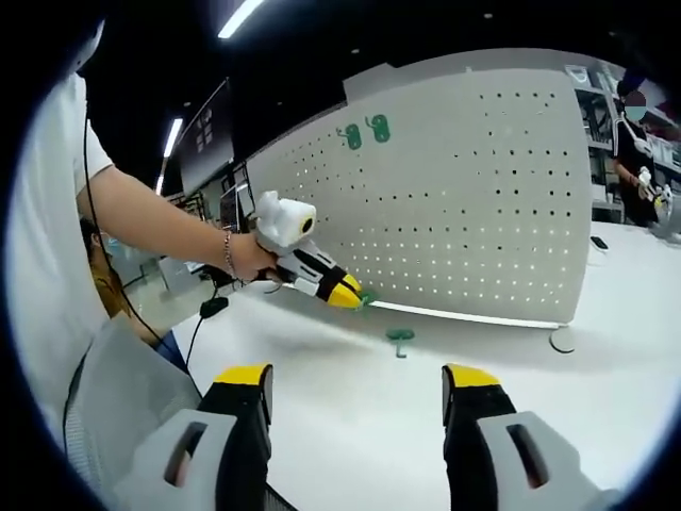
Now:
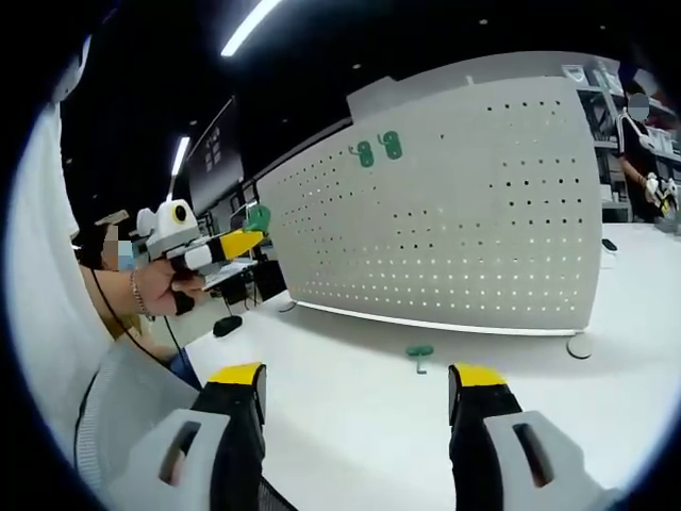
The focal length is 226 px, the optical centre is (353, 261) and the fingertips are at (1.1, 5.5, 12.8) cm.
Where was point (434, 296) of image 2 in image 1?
[417, 280]
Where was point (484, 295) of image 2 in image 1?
[467, 282]
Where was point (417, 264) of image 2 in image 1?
[401, 248]
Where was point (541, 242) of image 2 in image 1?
[527, 232]
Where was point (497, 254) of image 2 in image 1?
[482, 242]
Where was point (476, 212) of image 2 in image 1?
[461, 198]
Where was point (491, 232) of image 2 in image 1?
[476, 219]
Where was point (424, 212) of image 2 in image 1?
[409, 196]
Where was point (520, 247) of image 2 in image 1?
[506, 236]
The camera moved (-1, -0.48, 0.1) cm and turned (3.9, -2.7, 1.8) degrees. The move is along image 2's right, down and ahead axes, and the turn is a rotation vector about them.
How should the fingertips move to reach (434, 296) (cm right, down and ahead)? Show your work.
In image 1: (417, 280)
Lens distortion: small
Without the rotation = (417, 280) rotated by (-3.9, 2.7, -1.8) degrees = (430, 294)
Shift in x = 430 - 434 = -4 px, too small to triangulate
Depth by eye ≈ 35.7 cm
Right of the camera ≈ 13.6 cm
Down from the camera ≈ 5.8 cm
From the fingertips = (right, down, depth) - fingertips = (13.6, 5.8, 35.7) - (1.1, 5.5, 12.8) = (12.5, 0.3, 22.9) cm
Would the fingertips close on that exact spot? no
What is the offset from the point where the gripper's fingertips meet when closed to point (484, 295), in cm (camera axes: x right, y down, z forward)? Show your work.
In image 1: (467, 282)
Lens distortion: too large to triangulate
Depth by eye ≈ 30.0 cm
Right of the camera ≈ 20.1 cm
Down from the camera ≈ 5.2 cm
From the fingertips = (right, down, depth) - fingertips = (20.1, 5.2, 30.0) - (1.1, 5.5, 12.8) = (19.0, -0.3, 17.2) cm
Would the fingertips close on that exact spot? no
